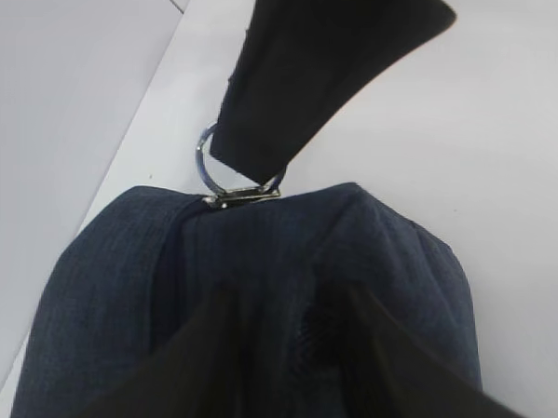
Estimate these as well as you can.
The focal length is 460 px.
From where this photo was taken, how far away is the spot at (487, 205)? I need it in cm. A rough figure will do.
29 centimeters.
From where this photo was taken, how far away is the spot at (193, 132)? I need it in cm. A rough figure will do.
41 centimeters.
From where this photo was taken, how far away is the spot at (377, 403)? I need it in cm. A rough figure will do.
8 centimeters.
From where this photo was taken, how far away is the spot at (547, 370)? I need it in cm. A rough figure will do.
25 centimeters.
